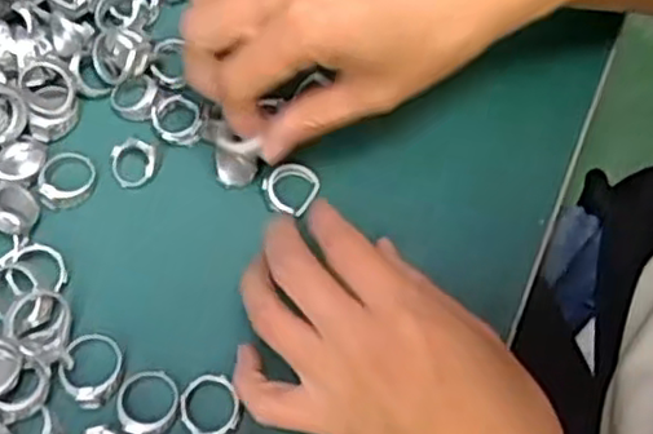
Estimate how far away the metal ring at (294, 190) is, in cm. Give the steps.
Edge pixels: (261, 188), (320, 188)
Real size ≈ 2.6 cm
Size in the image = 320 - 261 = 59 px
Focal length ≈ 830 px
Distance = focal length · real size / size in the image = 830 · 2.6 / 59 = 36.6 cm
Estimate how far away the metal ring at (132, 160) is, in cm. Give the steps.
Edge pixels: (134, 138), (134, 189)
Real size ≈ 2.3 cm
Size in the image = 189 - 138 = 51 px
Distance = focal length · real size / size in the image = 830 · 2.3 / 51 = 37.4 cm
